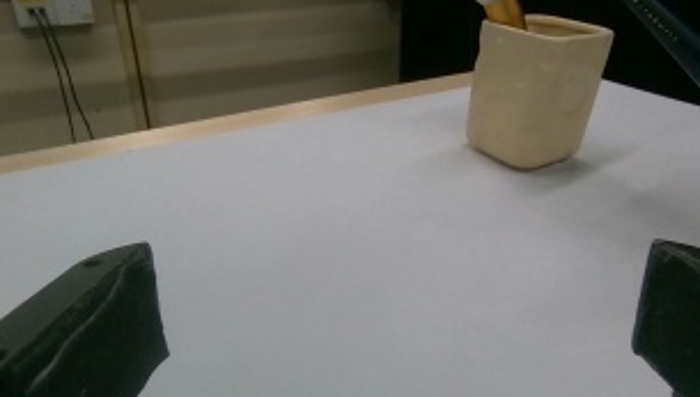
Operator: Is point 630,44 farther from the camera than point 251,230, or is it the other way around?
Robot: Point 630,44
Operator: Does point 657,180 or point 212,274 sit farther from the camera?
Robot: Point 657,180
Operator: How far is point 593,239 from me, looking through this camera?
Robot: 33.3 cm
Operator: Does point 407,118 or point 409,292 sit farther from the camera?
Robot: Point 407,118
Operator: From point 657,180, how far is point 407,118?
Robot: 23.4 cm
Operator: Estimate the distance that separates point 251,230 and point 212,274.
Robot: 5.0 cm
